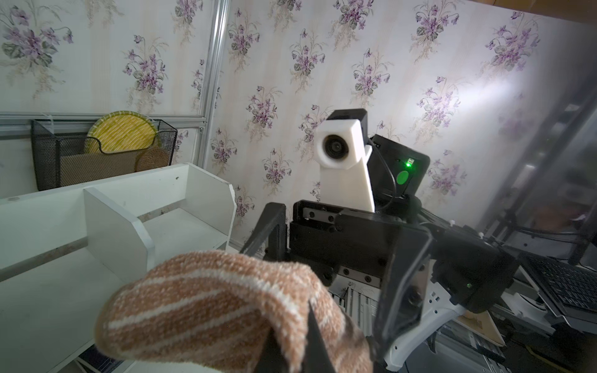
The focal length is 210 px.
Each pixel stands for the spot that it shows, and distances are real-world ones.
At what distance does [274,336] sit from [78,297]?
365 mm

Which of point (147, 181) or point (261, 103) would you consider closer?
point (147, 181)

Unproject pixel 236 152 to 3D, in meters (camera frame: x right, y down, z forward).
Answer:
(-0.234, -0.118, 0.839)

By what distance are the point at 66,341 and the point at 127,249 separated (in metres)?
0.103

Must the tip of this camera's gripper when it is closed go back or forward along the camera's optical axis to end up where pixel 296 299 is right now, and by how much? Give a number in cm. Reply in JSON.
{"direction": "back", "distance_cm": 2.1}

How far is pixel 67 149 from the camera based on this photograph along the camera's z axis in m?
0.379

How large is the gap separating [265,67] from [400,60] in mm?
440

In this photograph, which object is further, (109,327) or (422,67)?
(422,67)

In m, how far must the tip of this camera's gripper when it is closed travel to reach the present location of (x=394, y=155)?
0.198

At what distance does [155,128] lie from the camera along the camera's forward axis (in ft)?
1.909

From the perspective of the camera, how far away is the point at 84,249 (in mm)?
339

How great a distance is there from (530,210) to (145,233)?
997 mm

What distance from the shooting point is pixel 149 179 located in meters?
0.390

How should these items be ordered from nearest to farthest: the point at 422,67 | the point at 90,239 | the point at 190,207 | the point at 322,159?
the point at 322,159
the point at 90,239
the point at 190,207
the point at 422,67

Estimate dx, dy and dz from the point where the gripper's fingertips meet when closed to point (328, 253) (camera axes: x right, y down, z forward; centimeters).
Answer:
(3.2, 1.1, 10.5)

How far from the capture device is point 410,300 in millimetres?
144

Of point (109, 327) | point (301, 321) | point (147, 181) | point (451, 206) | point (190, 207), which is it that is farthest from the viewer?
point (451, 206)

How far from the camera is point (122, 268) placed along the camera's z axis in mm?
309

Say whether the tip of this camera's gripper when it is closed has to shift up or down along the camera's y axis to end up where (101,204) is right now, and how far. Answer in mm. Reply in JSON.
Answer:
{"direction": "up", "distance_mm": 25}

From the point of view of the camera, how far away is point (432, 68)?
2.067 feet

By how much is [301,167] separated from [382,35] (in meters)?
0.465

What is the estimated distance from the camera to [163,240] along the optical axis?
40.8 cm

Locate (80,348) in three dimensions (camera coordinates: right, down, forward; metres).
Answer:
(-0.244, 0.175, 0.238)

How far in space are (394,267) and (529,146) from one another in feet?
2.650

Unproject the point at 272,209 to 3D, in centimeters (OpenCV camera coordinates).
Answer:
(-2.0, 2.1, 19.1)

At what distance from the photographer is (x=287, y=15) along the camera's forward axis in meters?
0.680

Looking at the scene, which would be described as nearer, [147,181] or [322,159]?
[322,159]
